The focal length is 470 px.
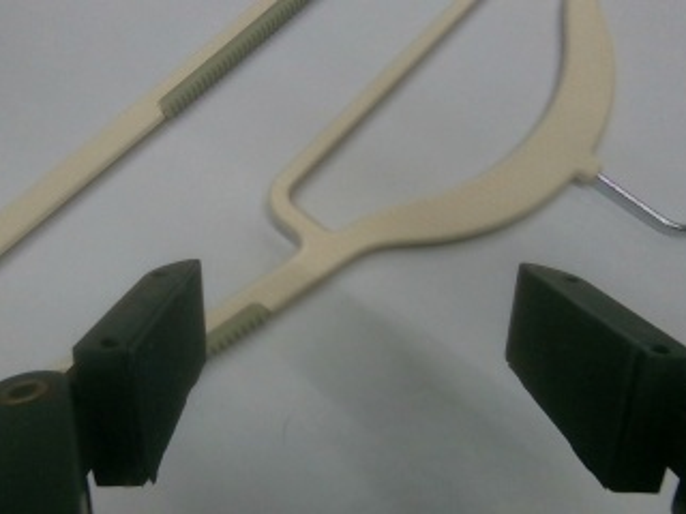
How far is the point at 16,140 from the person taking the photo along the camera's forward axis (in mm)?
154

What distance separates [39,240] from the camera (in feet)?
0.46

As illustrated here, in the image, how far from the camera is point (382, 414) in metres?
0.13

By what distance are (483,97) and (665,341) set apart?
0.12 m

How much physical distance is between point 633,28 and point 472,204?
98 mm

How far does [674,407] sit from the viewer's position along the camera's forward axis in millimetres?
67

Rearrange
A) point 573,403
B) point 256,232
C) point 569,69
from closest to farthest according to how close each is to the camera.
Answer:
point 573,403 < point 256,232 < point 569,69

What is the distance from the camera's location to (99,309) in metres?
0.14

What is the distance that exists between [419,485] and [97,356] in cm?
9.3

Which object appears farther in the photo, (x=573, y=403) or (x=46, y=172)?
(x=46, y=172)

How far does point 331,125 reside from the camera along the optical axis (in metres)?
0.16

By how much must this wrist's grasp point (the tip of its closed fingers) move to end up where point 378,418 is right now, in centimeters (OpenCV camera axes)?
(0.8, 3.8, 1.5)

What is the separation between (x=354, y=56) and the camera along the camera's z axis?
168 mm

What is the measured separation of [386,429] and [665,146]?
13.0 centimetres

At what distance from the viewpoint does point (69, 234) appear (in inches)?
5.60

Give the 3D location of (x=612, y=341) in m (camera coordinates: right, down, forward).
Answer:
(0.040, 0.013, 0.072)

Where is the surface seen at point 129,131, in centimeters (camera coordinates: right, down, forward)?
(-7.3, -4.3, 15.4)

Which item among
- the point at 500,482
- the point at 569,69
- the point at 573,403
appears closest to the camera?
the point at 573,403

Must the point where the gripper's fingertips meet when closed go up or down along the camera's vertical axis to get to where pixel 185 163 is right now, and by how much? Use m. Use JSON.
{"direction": "up", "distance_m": 0.038}

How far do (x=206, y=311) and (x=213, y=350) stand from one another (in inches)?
0.46

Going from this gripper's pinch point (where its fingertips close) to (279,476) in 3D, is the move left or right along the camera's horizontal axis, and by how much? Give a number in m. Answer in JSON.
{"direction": "left", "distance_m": 0.019}

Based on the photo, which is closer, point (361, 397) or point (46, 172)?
point (361, 397)

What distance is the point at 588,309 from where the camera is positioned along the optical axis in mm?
78

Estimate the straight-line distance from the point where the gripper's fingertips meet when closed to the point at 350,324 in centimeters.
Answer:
2.7

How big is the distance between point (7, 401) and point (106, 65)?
0.476ft

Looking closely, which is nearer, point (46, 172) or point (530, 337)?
point (530, 337)

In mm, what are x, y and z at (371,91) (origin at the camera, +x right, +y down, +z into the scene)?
(10, -58, 163)
